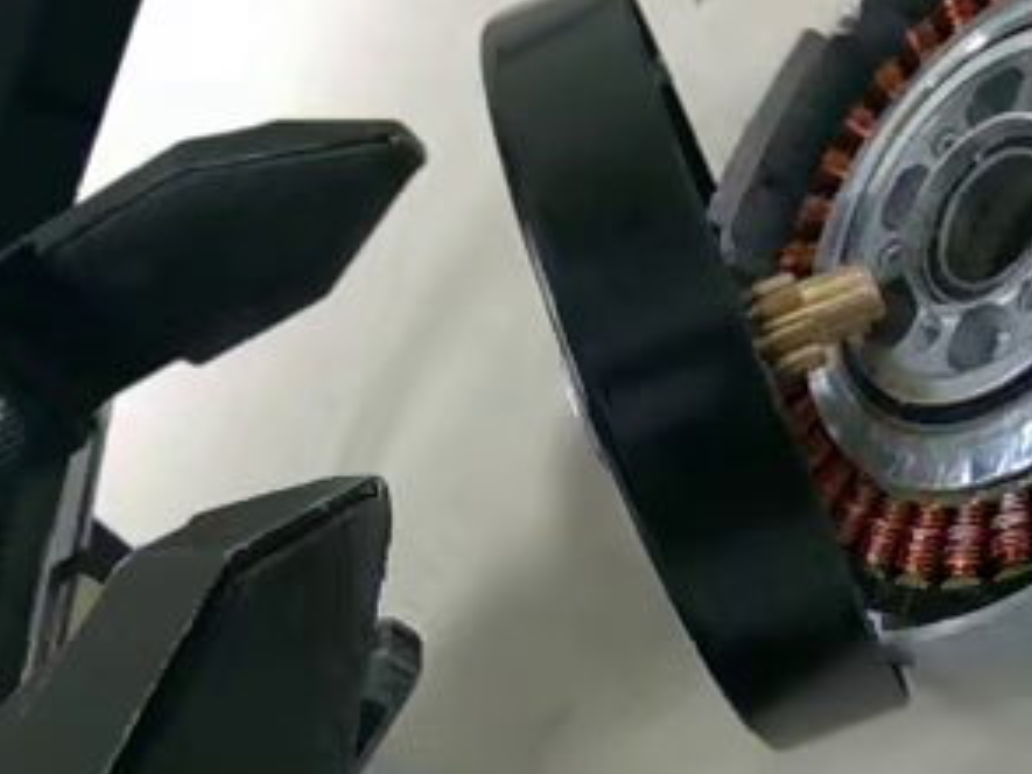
How wide must the gripper open to fit around the lid at (606, 169)?
Answer: 0.7 in
Checking: how far is the lid at (606, 169) from my camera right now?
Answer: 4.7 in
How long is the lid at (606, 169) in actual size?
Answer: 3.0 in
